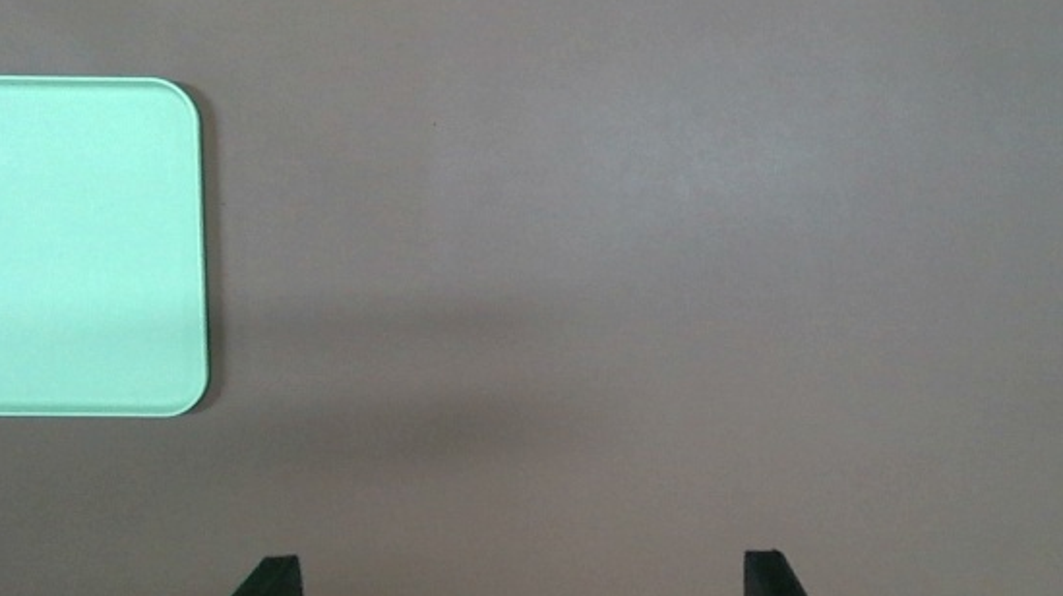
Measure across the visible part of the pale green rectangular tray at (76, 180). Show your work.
Real size ≈ 26.6 cm
Edge pixels: (78, 78), (78, 415)
Size in pixels = 415 − 78 = 337 px
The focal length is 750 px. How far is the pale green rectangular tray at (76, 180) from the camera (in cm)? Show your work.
Distance = focal length × real size ÷ size in pixels = 750 × 26.6 ÷ 337 = 59.2 cm
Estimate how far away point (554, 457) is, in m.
0.61
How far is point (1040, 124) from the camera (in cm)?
58.5
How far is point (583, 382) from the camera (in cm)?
60.1
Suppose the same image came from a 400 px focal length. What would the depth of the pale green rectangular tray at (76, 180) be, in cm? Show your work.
Distance = focal length × real size ÷ size in pixels = 400 × 26.6 ÷ 337 = 31.6 cm
